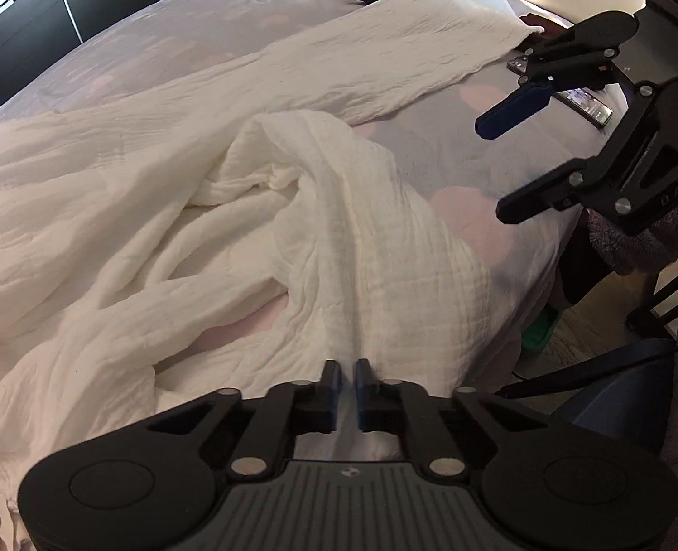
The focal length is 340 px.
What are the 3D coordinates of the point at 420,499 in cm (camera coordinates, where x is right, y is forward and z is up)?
(1.4, 4.8, -3.9)

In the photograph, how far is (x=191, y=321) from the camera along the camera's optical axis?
6.61 inches

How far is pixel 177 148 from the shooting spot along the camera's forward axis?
0.190 meters

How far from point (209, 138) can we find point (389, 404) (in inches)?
7.73

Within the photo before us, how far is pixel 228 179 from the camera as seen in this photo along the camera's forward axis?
21.6 centimetres

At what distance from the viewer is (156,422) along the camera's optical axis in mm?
70

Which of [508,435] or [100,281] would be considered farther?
[100,281]

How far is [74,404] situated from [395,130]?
1.034ft

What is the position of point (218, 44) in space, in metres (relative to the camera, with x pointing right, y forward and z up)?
(-0.205, 0.448, 0.393)

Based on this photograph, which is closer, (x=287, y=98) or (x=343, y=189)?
(x=343, y=189)

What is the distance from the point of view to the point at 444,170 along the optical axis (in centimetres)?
25.7

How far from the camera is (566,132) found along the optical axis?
293 mm

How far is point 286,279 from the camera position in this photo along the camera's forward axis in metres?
0.186

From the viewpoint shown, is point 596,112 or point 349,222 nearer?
point 349,222

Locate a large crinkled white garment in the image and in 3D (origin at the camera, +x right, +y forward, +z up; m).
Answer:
(301, 210), at (-0.022, 0.195, 0.038)

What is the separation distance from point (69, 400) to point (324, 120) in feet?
0.756

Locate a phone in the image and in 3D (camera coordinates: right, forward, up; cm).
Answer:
(582,103), at (31.8, 31.6, 23.3)

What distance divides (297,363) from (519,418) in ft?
0.369

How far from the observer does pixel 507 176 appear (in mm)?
255
